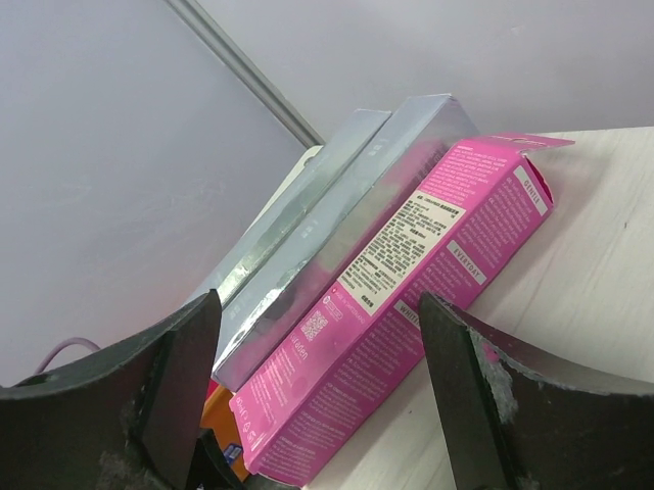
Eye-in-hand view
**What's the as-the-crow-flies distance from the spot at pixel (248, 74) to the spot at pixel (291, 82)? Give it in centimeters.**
9.6 centimeters

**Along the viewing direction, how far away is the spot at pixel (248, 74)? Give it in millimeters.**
680 millimeters

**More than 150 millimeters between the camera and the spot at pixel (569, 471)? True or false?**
false

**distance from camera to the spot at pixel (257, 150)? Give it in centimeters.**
75.1 centimeters

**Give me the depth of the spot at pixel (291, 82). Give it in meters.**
0.633 meters

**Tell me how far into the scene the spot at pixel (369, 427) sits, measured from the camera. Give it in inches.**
6.4 inches

